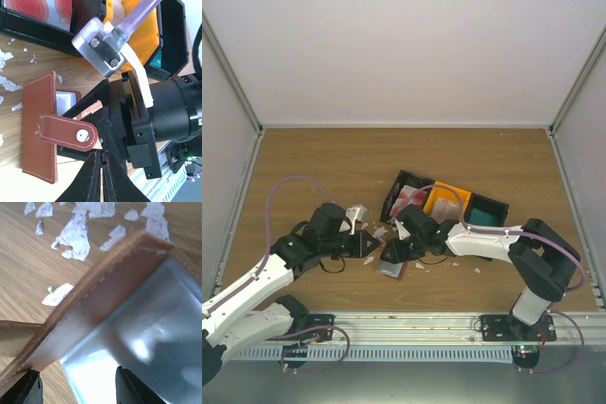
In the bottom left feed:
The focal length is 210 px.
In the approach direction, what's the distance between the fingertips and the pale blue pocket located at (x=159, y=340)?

0.015 m

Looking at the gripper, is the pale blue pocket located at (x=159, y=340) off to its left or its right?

right

